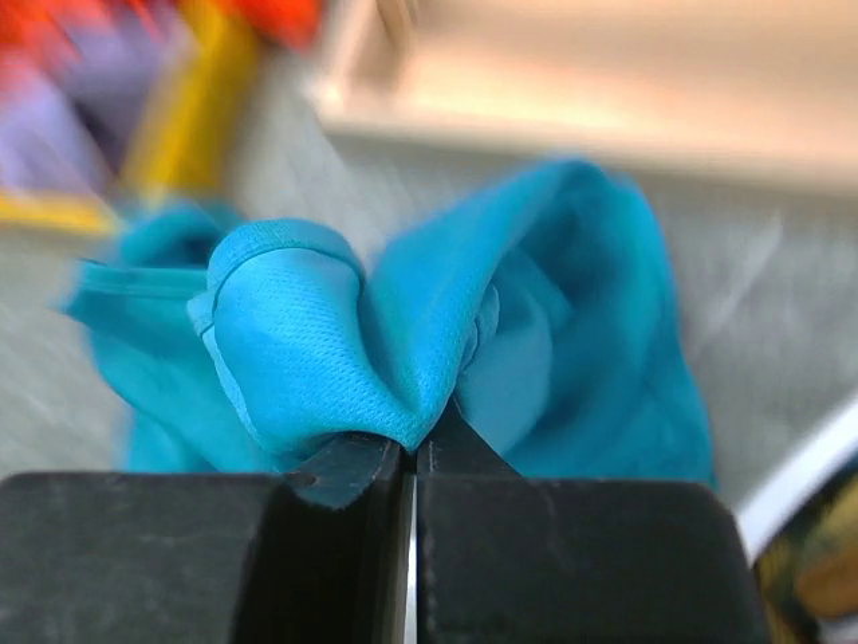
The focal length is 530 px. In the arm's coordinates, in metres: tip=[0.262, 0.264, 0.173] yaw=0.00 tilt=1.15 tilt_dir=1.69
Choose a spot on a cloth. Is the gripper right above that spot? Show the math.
Cloth: at (577, 269)
Spot straight below the gripper: (420, 384)
Gap right in the picture ≈ 0.047 m
Gap up in the picture ≈ 0.063 m
Picture right, in the arm's axes = (cos(yaw), sin(yaw)) = (cos(0.00), sin(0.00)) = (1.000, 0.000)
Picture up, in the arm's axes = (-sin(yaw), cos(yaw)) = (0.000, 1.000)
Move = gap right × picture right + gap up × picture up = 0.047 × (1.000, 0.000) + 0.063 × (0.000, 1.000) = (0.047, 0.063) m
Target = tip + move = (0.262, 0.264) + (0.047, 0.063) = (0.309, 0.327) m
Length of the move = √(0.047² + 0.063²) = 0.079 m
Lined up (within 0.02 m)? 0.079 ≥ 0.02, so no
